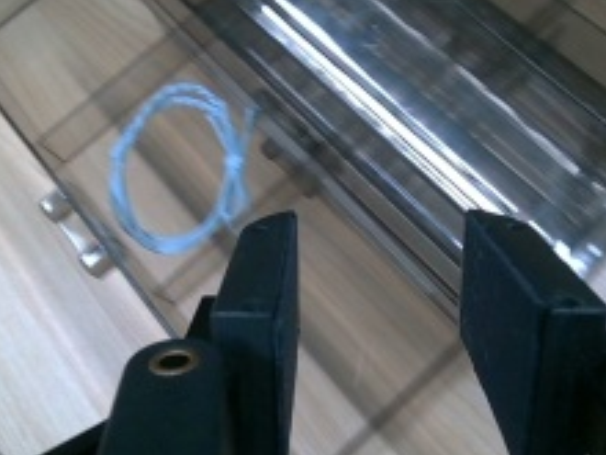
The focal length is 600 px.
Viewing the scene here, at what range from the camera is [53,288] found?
0.932 feet

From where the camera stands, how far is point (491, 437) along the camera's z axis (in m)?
0.23

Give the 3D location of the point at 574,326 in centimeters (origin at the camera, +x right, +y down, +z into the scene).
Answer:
(3.2, 1.2, 7.0)

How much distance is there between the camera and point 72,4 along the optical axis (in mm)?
341

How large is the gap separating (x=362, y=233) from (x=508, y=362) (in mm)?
190

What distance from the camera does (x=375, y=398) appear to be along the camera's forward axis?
0.25 m

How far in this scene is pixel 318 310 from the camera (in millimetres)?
261

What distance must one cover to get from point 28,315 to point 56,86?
0.12 m

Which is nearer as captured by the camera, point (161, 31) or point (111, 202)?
point (111, 202)

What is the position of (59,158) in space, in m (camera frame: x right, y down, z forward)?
(-0.123, -0.035, 0.307)

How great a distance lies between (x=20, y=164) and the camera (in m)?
0.31

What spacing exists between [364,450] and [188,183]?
0.15 m

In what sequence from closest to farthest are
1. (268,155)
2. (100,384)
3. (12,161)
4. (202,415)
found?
1. (202,415)
2. (100,384)
3. (268,155)
4. (12,161)

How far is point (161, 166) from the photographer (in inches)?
11.72

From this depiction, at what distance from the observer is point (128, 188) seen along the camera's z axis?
0.30 meters

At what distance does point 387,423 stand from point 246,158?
13.7 cm

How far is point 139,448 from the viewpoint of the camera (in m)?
0.06

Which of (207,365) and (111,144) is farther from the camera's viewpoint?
(111,144)

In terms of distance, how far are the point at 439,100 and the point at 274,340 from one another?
231 millimetres

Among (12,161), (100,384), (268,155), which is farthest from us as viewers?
(12,161)

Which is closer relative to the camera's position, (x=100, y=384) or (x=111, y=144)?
(x=100, y=384)

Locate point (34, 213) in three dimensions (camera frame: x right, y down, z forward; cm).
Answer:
(-13.1, -0.7, 29.9)
